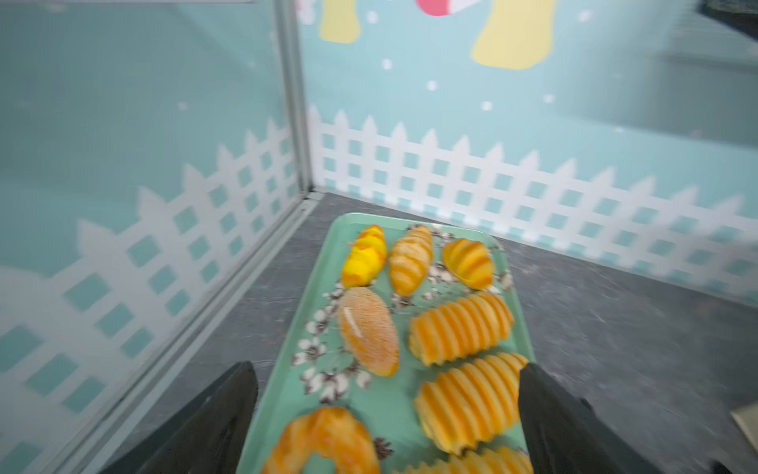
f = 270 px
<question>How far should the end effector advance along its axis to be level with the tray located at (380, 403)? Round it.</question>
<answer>About 12 cm</answer>
